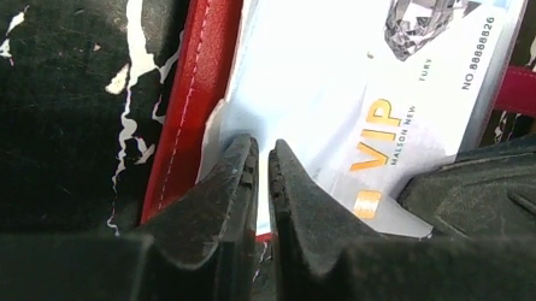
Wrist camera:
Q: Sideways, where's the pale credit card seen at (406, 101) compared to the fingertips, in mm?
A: It's 47 millimetres right.
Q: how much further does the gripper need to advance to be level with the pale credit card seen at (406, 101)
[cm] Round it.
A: Something like 2 centimetres.
